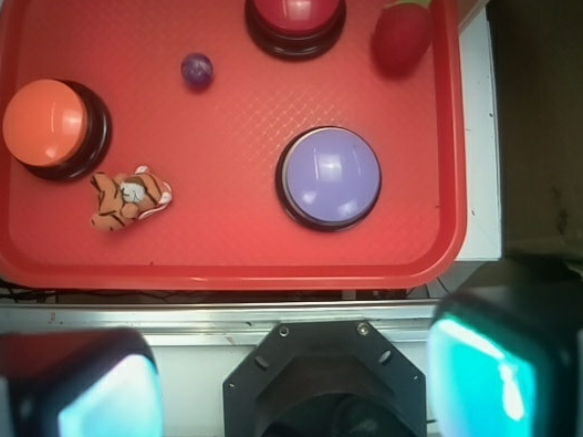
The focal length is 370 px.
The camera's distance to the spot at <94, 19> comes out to 0.31 metres.
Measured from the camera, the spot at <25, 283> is 0.29 metres away.
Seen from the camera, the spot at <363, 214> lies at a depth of 0.28 metres.
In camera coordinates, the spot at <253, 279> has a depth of 0.29 metres.
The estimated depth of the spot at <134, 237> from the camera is 0.30 metres.
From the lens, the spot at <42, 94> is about 0.27 metres away.
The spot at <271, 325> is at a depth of 0.29 metres.
